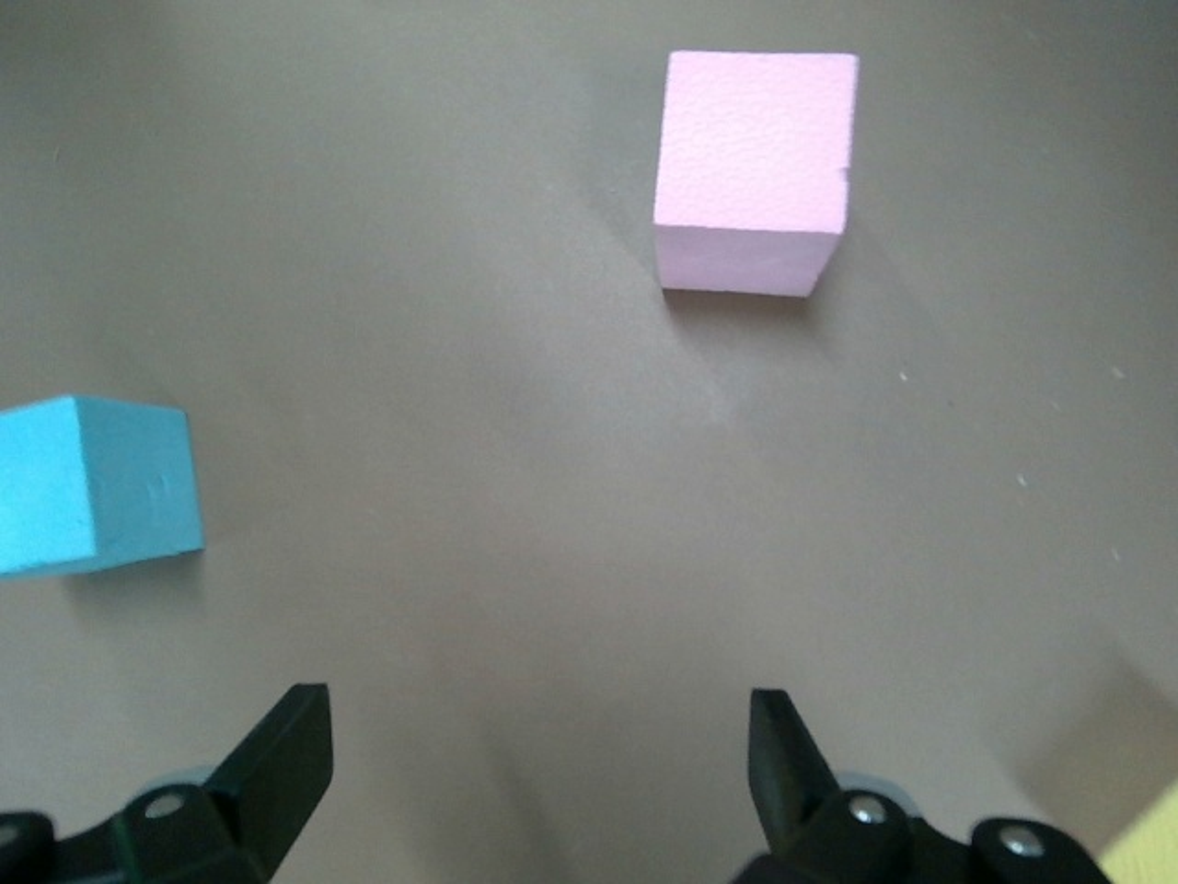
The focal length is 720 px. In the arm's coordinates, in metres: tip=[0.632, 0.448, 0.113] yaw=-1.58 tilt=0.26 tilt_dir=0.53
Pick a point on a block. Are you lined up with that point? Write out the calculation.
Block: pixel (755, 155)
Spot straight below the gripper: (605, 627)
Gap right in the image ≈ 0.059 m
Gap up in the image ≈ 0.158 m
Image right, in the arm's axes = (cos(yaw), sin(yaw)) = (cos(-1.58), sin(-1.58)) = (-0.009, -1.000)
Image up, in the arm's axes = (-sin(yaw), cos(yaw)) = (1.000, -0.009)
Move = gap right × image right + gap up × image up = 0.059 × (-0.009, -1.000) + 0.158 × (1.000, -0.009) = (0.157, -0.060) m
New position = tip + move = (0.632, 0.448) + (0.157, -0.060) = (0.789, 0.388) m
Distance to move = √(0.157² + (-0.060)²) = 0.168 m
Lined up (within 0.02 m)? 0.168 ≥ 0.02, so no
